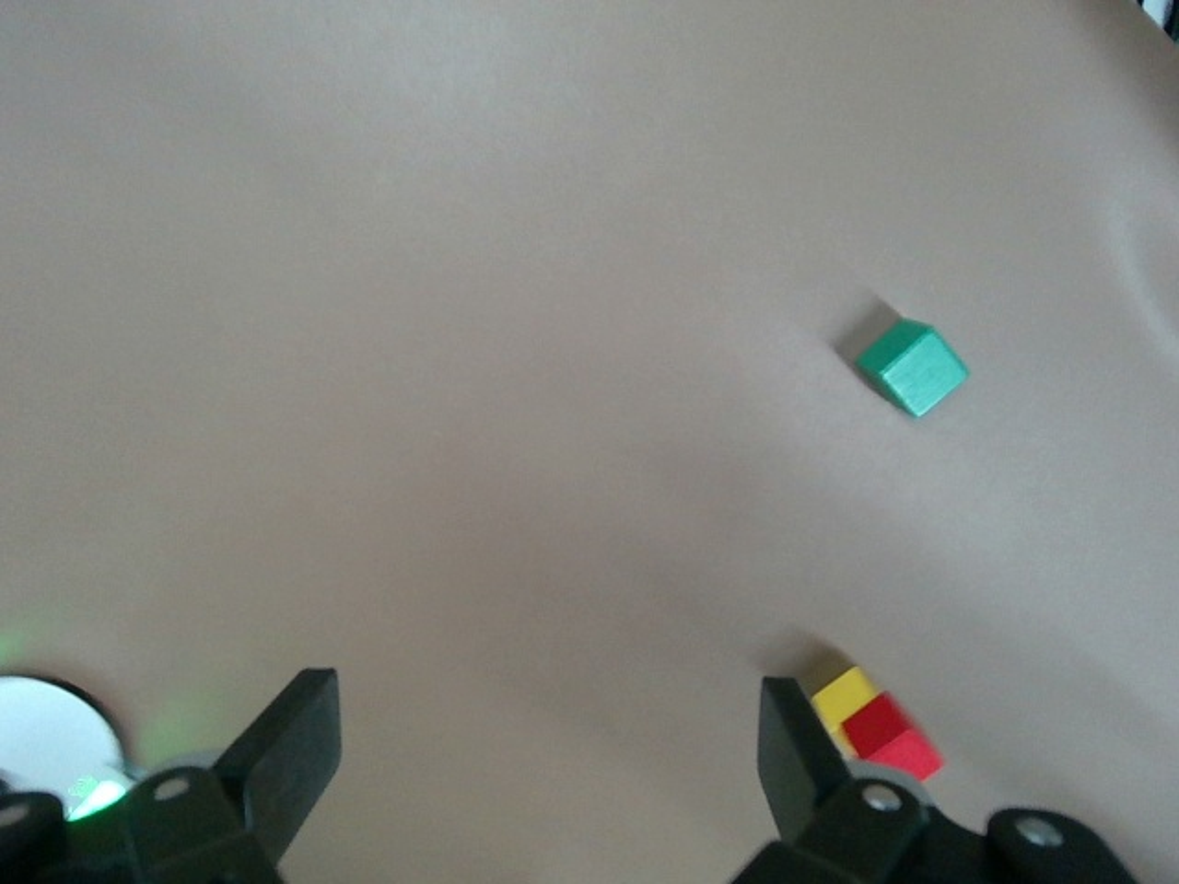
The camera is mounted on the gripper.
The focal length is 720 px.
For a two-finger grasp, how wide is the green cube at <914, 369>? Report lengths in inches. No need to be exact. 2 in
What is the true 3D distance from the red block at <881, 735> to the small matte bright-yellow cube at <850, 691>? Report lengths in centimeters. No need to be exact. 6 cm
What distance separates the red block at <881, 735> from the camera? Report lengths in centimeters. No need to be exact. 56 cm
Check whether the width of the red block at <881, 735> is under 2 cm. No
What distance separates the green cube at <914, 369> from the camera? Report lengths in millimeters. 506 mm
